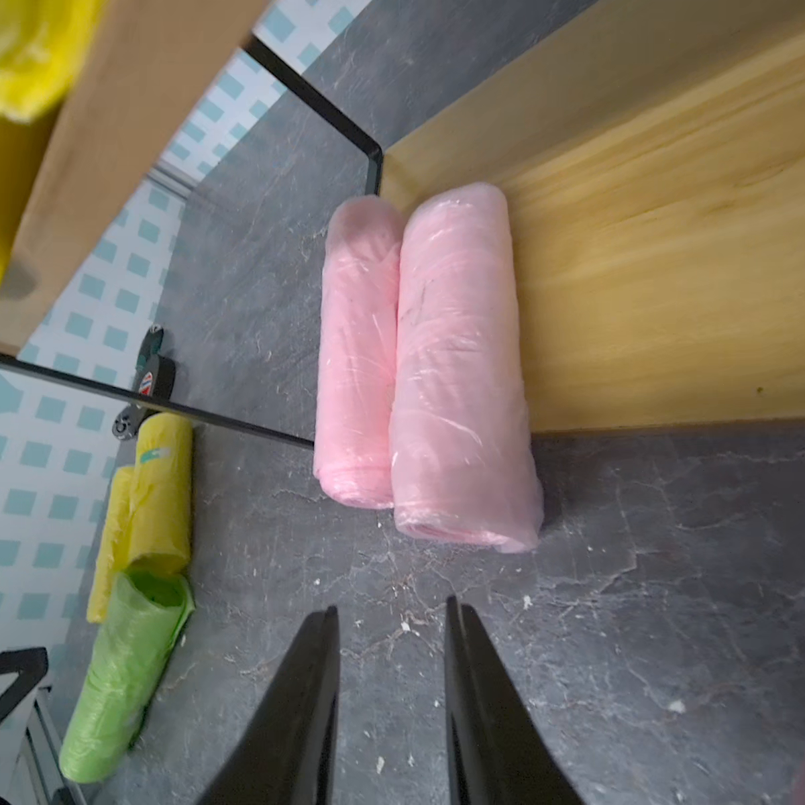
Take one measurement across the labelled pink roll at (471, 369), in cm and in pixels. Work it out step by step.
Physical size ≈ 4.5 cm
Endpoints: (396, 376), (520, 365)
Apparent size = √((520 - 396)² + (376 - 365)²) = 124 px
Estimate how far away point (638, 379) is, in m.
0.159
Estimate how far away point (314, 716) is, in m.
0.073
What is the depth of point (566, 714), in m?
0.155
